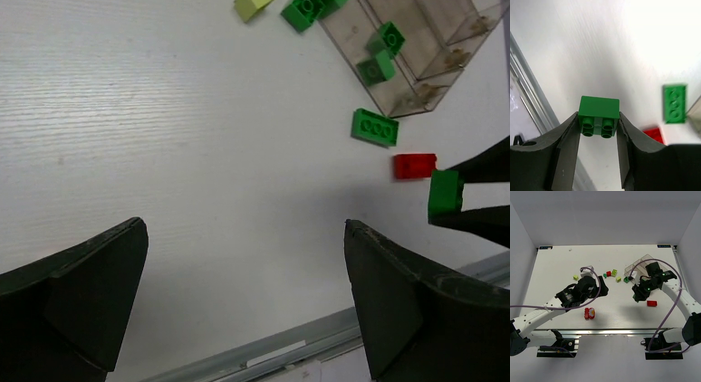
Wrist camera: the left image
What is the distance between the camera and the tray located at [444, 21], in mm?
The camera is 495 mm from the tray located at [444, 21].
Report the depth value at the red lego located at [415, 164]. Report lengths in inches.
17.5 in.
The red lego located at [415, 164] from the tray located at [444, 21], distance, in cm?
It's about 22.4 cm.
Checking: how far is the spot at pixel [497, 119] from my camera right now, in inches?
Close to 21.7 in.
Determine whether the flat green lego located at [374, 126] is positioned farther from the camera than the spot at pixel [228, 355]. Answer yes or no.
Yes
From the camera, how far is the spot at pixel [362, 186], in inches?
17.0 in, roughly.
